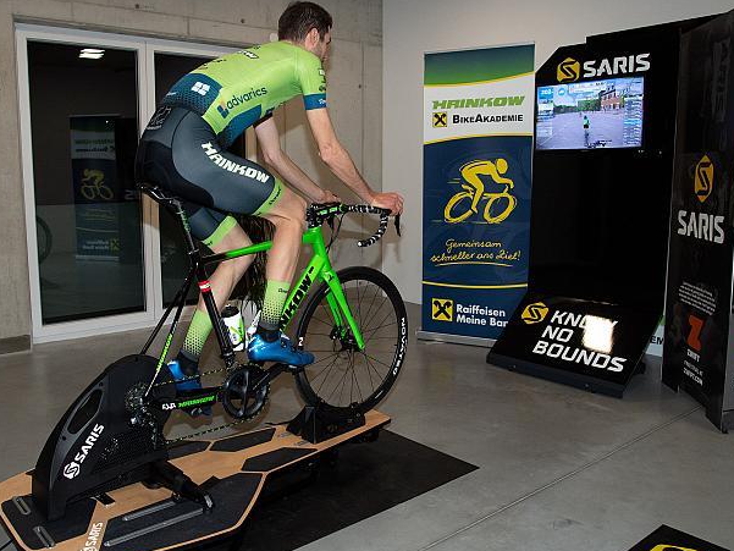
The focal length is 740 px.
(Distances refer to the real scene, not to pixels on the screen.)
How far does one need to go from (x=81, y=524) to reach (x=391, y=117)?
5.53 metres

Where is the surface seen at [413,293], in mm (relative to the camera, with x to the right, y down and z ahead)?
(449, 177, 7192)

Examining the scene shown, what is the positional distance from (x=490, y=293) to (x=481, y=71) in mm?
1545

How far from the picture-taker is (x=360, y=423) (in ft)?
11.0

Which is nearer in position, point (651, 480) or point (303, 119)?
point (651, 480)

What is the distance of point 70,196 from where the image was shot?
18.9 feet

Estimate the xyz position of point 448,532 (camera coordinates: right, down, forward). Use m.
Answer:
(0.30, 0.95, 2.75)

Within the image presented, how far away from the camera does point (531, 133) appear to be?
5037mm

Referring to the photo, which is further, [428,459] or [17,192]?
[17,192]

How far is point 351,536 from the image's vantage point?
8.89 ft

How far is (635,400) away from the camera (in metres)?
4.22

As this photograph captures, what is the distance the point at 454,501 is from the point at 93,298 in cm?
398

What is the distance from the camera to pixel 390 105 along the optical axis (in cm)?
731

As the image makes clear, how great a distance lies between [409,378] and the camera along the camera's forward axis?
4613 millimetres

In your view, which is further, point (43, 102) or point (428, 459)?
point (43, 102)

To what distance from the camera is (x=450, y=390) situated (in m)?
4.40

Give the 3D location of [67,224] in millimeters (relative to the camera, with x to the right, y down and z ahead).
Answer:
(-2335, -400, 5767)

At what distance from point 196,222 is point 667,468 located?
90.9 inches

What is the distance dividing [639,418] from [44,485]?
2.92 meters

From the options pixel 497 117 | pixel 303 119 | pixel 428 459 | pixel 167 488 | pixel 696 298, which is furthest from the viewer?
pixel 303 119

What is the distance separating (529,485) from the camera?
3.14 m

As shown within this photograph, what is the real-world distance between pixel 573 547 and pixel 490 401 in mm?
1583

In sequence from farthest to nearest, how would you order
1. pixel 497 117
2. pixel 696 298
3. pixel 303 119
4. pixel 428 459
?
pixel 303 119 > pixel 497 117 > pixel 696 298 > pixel 428 459
